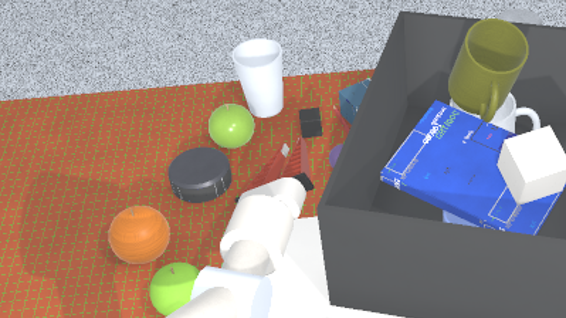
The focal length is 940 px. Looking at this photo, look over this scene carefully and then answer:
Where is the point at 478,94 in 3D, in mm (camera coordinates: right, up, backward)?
(249, 83, -1178)

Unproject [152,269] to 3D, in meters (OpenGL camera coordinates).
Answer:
(-0.167, -0.142, -1.244)

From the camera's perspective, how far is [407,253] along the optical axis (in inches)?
41.30

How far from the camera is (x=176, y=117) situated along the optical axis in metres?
1.472

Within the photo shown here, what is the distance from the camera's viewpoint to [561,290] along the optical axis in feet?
3.311

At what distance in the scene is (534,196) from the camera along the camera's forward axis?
1076mm

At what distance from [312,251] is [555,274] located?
347 millimetres

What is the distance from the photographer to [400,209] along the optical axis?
1.261m

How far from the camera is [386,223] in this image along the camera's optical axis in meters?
1.027

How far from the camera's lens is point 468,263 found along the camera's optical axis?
102.8 centimetres

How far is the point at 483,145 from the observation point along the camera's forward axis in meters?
1.146
